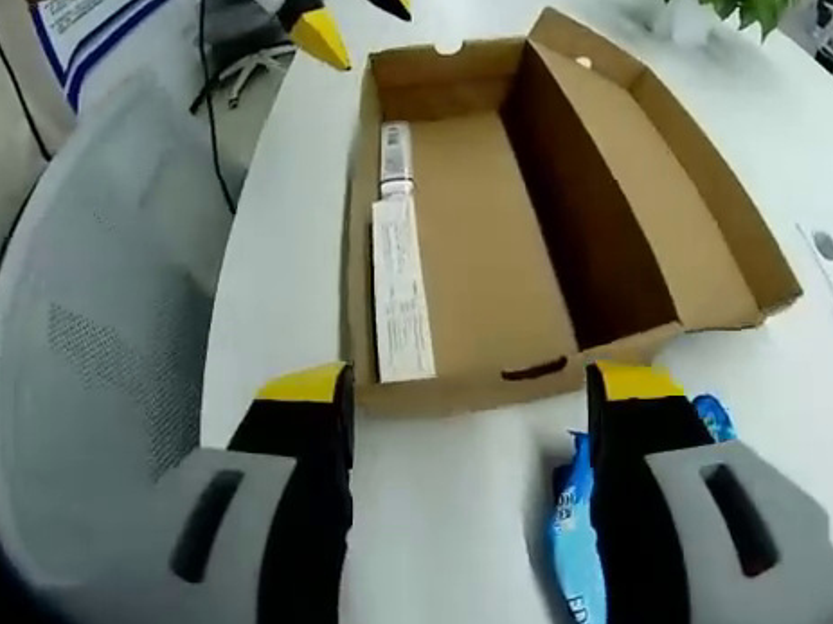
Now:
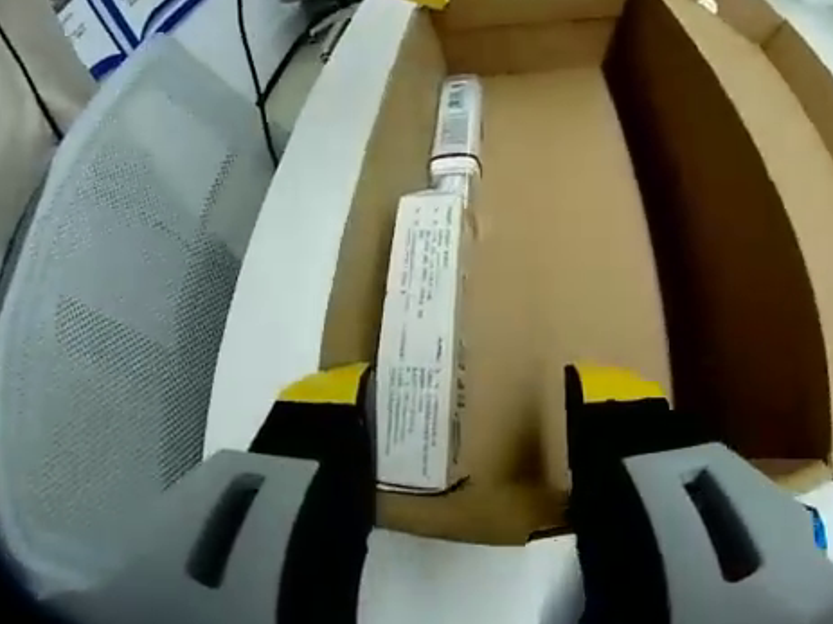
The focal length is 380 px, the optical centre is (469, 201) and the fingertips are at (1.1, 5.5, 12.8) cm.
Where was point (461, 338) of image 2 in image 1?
[424, 287]
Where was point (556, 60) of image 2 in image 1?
[465, 107]
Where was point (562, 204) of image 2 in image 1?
[475, 211]
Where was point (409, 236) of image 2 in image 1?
[383, 225]
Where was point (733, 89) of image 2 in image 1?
[594, 129]
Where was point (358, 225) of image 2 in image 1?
[350, 218]
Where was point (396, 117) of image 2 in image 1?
[365, 151]
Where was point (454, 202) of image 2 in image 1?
[406, 206]
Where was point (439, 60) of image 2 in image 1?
[379, 109]
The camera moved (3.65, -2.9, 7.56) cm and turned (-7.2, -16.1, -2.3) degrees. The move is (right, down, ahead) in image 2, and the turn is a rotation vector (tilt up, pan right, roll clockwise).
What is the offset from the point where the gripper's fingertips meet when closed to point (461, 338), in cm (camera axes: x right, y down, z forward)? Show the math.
Match in image 1: (424, 287)
Lens distortion: small
Without the rotation = (424, 287) rotated by (7.2, 16.1, 2.3) degrees = (529, 238)
Shift in y = 238 - 338 = -100 px
Pixels from centre = 238 - 201 = 37 px
Depth = (focal length * move down - pixels from centre * move ahead) / shift = (380 * (-2.9) - 37 * 7.56) / (-100) = (-1102 - 279.72) / (-100) = -1381.72 / (-100) = 13.8 cm
Right of the camera: about -0.3 cm
Down from the camera: about 5.2 cm
Offset = (right, down, depth) - fingertips = (-0.3, 5.2, 13.8) - (1.1, 5.5, 12.8) = (-1.4, -0.3, 1.0) cm
Between the fingers? maybe
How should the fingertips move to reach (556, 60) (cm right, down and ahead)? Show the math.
Match in image 1: (465, 107)
Lens distortion: too large to triangulate
Estimated depth: about 27.6 cm
Right of the camera: about 6.8 cm
Down from the camera: about -11.1 cm
Offset = (right, down, depth) - fingertips = (6.8, -11.1, 27.6) - (1.1, 5.5, 12.8) = (5.7, -16.6, 14.8) cm
Between the fingers? no
